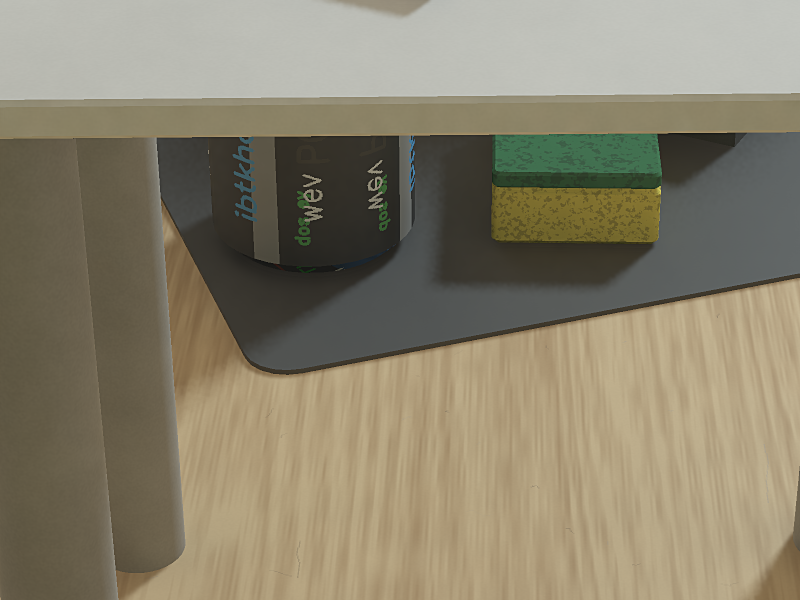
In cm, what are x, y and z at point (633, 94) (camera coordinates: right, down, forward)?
(4.3, -3.8, 42.1)

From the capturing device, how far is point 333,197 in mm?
756

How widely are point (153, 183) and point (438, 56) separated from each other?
0.17 m

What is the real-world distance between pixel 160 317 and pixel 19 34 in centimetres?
16.9

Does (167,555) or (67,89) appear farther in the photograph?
(167,555)

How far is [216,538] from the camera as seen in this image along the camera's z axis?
654 mm

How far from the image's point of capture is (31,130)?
1.390 feet

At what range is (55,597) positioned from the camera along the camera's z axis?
485mm

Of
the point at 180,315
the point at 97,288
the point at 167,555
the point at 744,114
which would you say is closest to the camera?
the point at 744,114

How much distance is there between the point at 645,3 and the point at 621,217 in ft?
1.08

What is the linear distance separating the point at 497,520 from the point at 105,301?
0.14 meters

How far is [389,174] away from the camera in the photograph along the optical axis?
0.76 meters

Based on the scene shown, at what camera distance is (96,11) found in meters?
0.46

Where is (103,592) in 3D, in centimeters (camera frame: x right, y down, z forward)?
(-6.3, 6.3, 49.2)

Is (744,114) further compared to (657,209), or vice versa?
(657,209)

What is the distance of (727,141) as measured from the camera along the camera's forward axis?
2.797 ft

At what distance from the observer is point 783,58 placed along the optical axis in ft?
1.42

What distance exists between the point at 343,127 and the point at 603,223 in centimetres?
37.1

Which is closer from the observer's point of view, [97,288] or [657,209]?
[97,288]

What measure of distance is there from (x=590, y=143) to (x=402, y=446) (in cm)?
15.6

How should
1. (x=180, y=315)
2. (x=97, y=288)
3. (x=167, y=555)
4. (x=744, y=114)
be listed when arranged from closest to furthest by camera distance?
(x=744, y=114) < (x=97, y=288) < (x=167, y=555) < (x=180, y=315)

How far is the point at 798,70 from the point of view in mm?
429

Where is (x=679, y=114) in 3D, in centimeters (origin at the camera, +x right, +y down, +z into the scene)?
(5.1, -3.4, 42.2)
